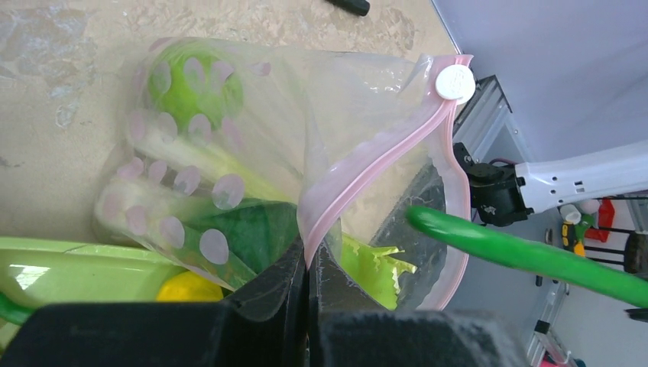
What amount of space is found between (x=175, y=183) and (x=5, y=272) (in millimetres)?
171

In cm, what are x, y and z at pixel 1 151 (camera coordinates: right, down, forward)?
(-28.8, -3.0, 28.7)

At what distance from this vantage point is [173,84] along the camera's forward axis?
0.894 ft

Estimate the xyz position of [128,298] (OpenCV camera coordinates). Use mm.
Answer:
(-204, 116, 334)

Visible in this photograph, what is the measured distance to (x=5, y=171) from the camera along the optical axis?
0.289 metres

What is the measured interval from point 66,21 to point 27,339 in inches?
15.66

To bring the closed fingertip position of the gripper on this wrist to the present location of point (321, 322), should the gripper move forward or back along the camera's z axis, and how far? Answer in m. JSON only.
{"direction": "back", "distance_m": 0.113}

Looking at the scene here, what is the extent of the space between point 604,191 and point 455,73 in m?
0.411

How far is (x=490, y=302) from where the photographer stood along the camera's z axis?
0.681 metres

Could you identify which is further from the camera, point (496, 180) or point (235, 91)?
point (496, 180)

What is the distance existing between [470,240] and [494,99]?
672 millimetres

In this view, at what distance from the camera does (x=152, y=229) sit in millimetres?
273

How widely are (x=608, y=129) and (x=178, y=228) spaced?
0.772 meters

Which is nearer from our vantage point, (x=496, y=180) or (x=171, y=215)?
(x=171, y=215)

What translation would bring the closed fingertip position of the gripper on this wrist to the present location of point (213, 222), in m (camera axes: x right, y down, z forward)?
(-0.075, 0.002, 0.088)

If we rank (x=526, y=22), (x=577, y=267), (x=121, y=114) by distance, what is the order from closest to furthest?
(x=577, y=267) → (x=121, y=114) → (x=526, y=22)

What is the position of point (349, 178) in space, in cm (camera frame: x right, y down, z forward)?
(0.9, -0.3, 13.5)

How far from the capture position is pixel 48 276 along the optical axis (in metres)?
0.299

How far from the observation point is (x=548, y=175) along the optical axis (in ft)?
1.451

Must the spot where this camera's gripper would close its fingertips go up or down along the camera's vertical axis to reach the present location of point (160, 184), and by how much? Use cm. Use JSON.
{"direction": "up", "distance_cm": 2.5}

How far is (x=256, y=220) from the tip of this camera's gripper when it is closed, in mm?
80

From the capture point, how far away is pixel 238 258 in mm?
222

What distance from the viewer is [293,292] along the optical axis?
0.283 ft

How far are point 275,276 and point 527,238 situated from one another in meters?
0.825

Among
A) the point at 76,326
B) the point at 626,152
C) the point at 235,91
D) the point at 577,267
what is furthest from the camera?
the point at 626,152

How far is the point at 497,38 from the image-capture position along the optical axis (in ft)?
2.099

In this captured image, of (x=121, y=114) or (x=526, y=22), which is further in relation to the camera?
(x=526, y=22)
